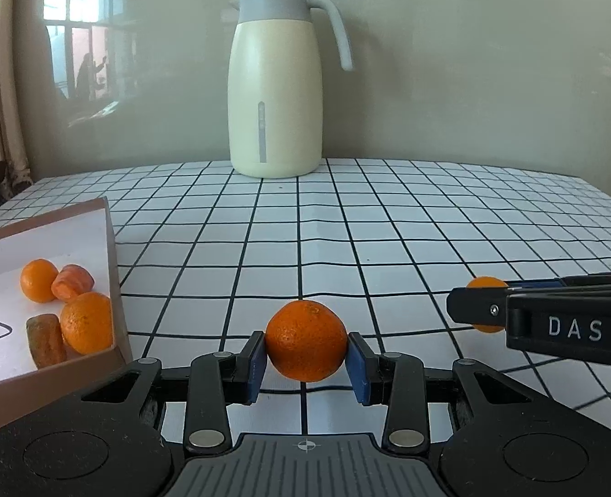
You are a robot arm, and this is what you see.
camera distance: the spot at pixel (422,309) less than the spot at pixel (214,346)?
no
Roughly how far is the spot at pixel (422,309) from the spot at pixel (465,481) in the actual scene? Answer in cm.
roughly 18.3 cm
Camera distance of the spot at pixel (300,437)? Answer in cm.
roughly 6.0 cm
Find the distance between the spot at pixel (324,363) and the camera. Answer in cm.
roughly 13.3 cm
